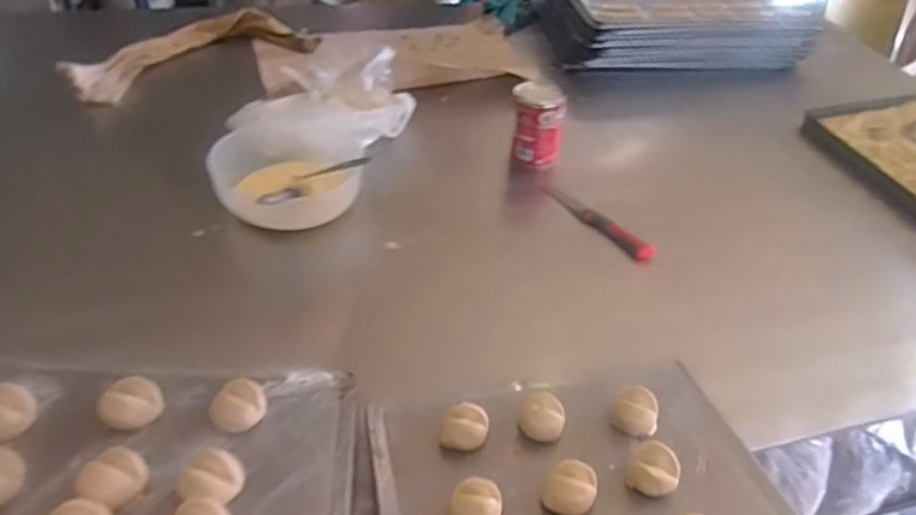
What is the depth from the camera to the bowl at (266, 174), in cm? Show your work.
Edges: (205, 159), (354, 203)
Actual size across the view ≈ 19.2 cm
Size in pixels = √((354 − 205)² + (203 − 159)²) = 155 px
Focal length ≈ 680 px
Distance from the camera = focal length × actual size / size in pixels = 680 × 19.2 / 155 = 84.2 cm
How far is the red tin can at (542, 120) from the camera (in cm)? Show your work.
Edges: (539, 82), (538, 170)
Actual size across the view ≈ 12.9 cm
Size in pixels = √((539 − 538)² + (170 − 82)²) = 88 px
Distance from the camera = focal length × actual size / size in pixels = 680 × 12.9 / 88 = 99.7 cm
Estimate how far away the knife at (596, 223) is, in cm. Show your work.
Edges: (545, 190), (652, 258)
Actual size across the view ≈ 17.0 cm
Size in pixels = √((652 − 545)² + (258 − 190)²) = 127 px
Distance from the camera = focal length × actual size / size in pixels = 680 × 17.0 / 127 = 91.0 cm
